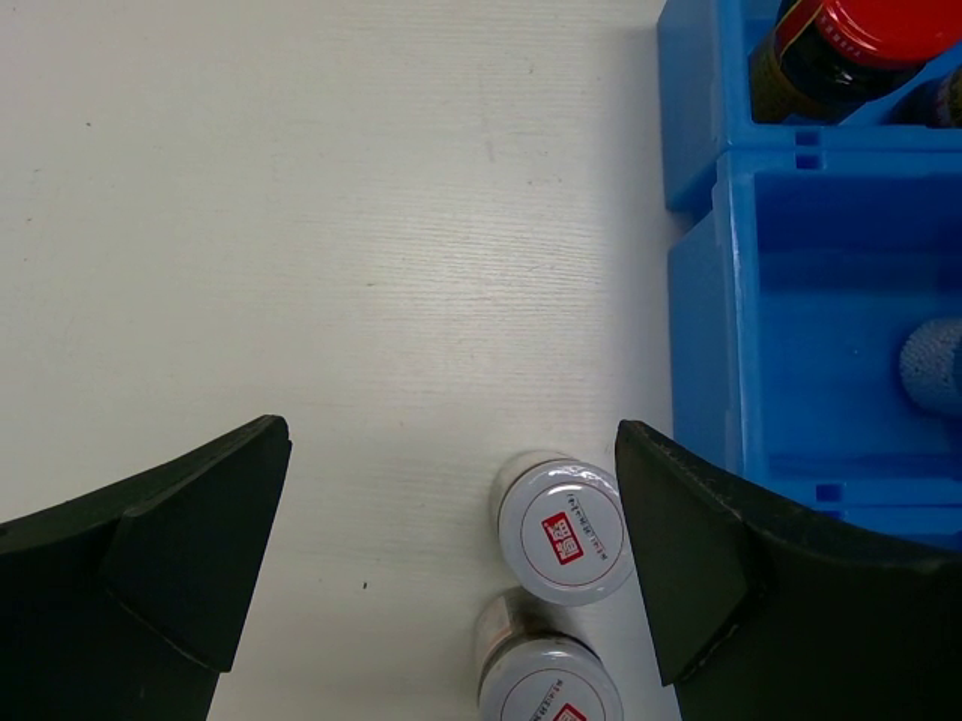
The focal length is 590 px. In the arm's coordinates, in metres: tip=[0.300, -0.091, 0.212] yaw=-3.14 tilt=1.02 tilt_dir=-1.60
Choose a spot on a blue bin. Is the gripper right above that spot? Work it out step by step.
Blue bin: at (707, 36)
Spot straight below the gripper: (444, 439)
Offset right in the image: about 0.123 m
Offset up in the image: about 0.193 m
Image right, in the arm's axes = (cos(yaw), sin(yaw)) = (cos(-3.14), sin(-3.14)) = (-1.000, -0.002)
Image up, in the arm's axes = (-sin(yaw), cos(yaw)) = (0.002, -1.000)
Move = offset right * image right + offset up * image up = 0.123 * (-1.000, -0.002) + 0.193 * (0.002, -1.000) = (-0.123, -0.193) m
New position = tip + move = (0.300, -0.091) + (-0.123, -0.193) = (0.177, -0.284) m
Length of the move = sqrt((-0.123)^2 + (-0.193)^2) = 0.229 m
Lined up (within 0.02 m)? 0.229 >= 0.02, so no
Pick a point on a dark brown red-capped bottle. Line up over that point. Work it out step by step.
Dark brown red-capped bottle: at (833, 56)
Spot straight below the gripper: (444, 439)
Offset right in the image: about 0.159 m
Offset up in the image: about 0.158 m
Image right, in the arm's axes = (cos(yaw), sin(yaw)) = (cos(-3.14), sin(-3.14)) = (-1.000, -0.002)
Image up, in the arm's axes = (-sin(yaw), cos(yaw)) = (0.002, -1.000)
Move = offset right * image right + offset up * image up = 0.159 * (-1.000, -0.002) + 0.158 * (0.002, -1.000) = (-0.159, -0.158) m
New position = tip + move = (0.300, -0.091) + (-0.159, -0.158) = (0.141, -0.249) m
Length of the move = sqrt((-0.159)^2 + (-0.158)^2) = 0.224 m
Lined up to begin with (within 0.02 m)? 0.224 >= 0.02, so no
